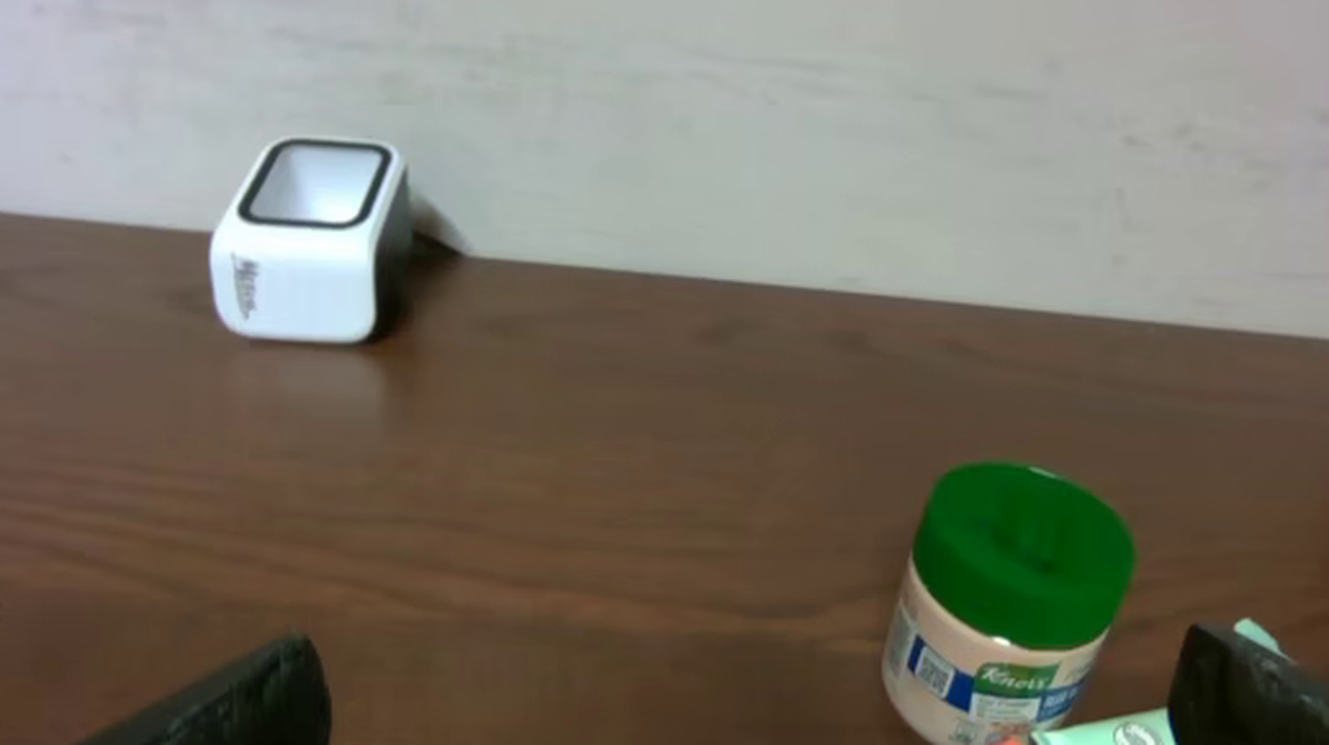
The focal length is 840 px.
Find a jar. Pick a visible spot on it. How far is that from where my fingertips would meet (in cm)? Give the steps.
Where the fingertips would meet: pixel (733, 706), depth ≈ 9.5 cm
Jar: pixel (1026, 556), depth ≈ 25.4 cm
Ahead = object depth - fingertip depth = 25.4 - 9.5 = 15.9 cm
Right of the fingertips ≈ 8.9 cm
Down from the fingertips ≈ 1.3 cm
Straight-line distance = √(ahead² + right² + down²) = √(15.9² + 8.9² + 1.3²) = 18.3 cm
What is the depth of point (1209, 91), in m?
0.557
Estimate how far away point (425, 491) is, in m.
0.381
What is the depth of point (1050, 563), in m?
0.251
